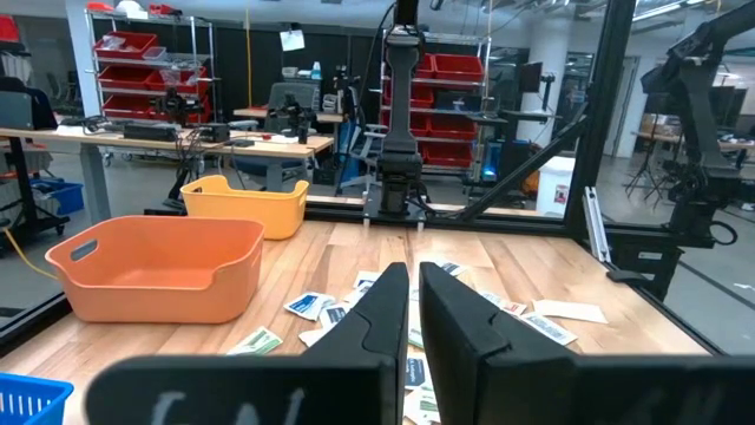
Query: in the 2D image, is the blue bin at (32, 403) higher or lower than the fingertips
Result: lower
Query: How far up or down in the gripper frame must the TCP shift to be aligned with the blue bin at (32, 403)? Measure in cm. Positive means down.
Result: 15
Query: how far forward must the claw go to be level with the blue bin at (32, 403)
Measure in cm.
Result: 10
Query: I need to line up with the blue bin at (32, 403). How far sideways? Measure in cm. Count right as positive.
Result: -24
